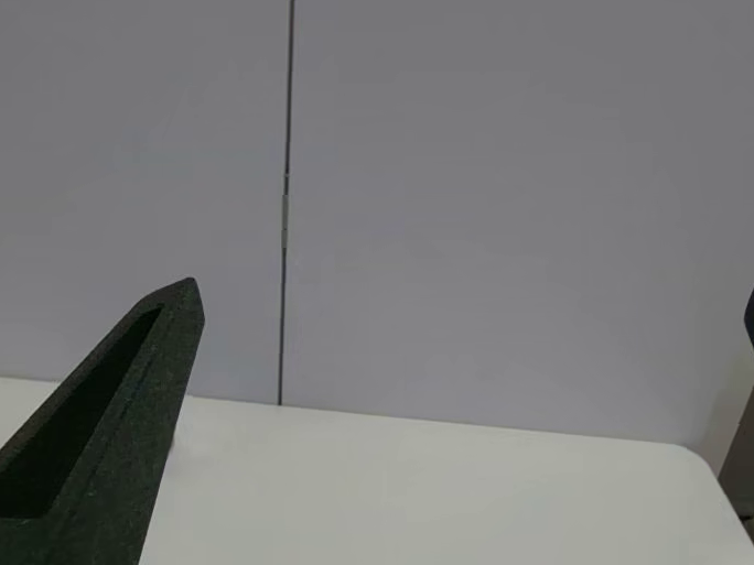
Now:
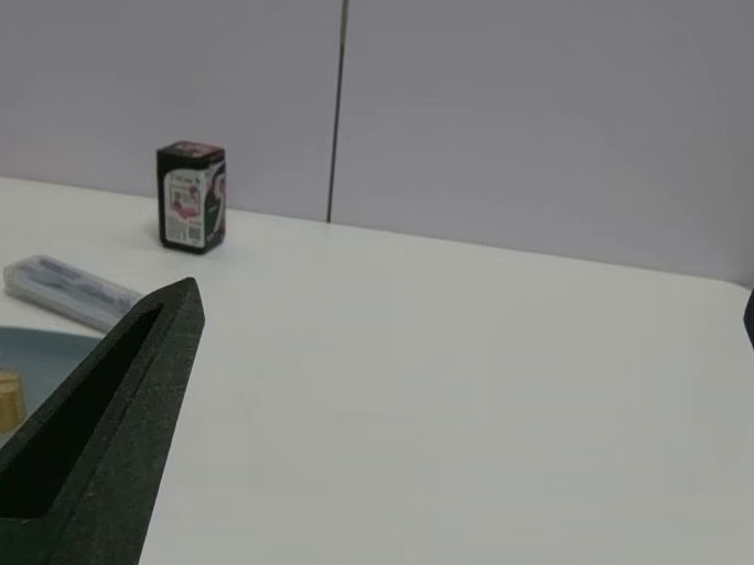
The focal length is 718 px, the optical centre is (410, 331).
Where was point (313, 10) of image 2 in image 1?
[254, 215]
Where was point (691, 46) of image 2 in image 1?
[630, 240]
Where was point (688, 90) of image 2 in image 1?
[629, 278]
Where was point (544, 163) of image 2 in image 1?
[492, 345]
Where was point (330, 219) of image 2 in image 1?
[281, 402]
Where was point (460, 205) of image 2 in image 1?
[411, 384]
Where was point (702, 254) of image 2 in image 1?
[653, 420]
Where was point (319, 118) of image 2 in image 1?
[266, 311]
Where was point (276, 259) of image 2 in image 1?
[227, 466]
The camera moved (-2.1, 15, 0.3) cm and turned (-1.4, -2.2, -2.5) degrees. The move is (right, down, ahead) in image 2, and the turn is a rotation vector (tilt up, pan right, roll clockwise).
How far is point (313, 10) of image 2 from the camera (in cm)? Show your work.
In image 1: (254, 215)
Lens distortion: small
Without the rotation = (254, 215) rotated by (1.4, 2.2, 2.5) degrees = (288, 192)
Disparity in y = 192 − 10 = 182 px
Pixels from centre = 192 − 331 = -139 px
Depth = (focal length × move down − pixels from centre × move ahead) / disparity = (718 × 15 − (-139) × 0.3) / 182 = (10770 − (-41.7)) / 182 = 10811.7 / 182 = 59.4 cm
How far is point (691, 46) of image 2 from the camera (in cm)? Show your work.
In image 1: (630, 240)
Lens distortion: small
Without the rotation = (630, 240) rotated by (1.4, 2.2, 2.5) degrees = (666, 231)
Disparity in y = 231 − 46 = 185 px
Pixels from centre = 231 − 331 = -100 px
Depth = (focal length × move down − pixels from centre × move ahead) / disparity = (718 × 15 − (-100) × 0.3) / 185 = (10770 − (-30)) / 185 = 10800 / 185 = 58.4 cm
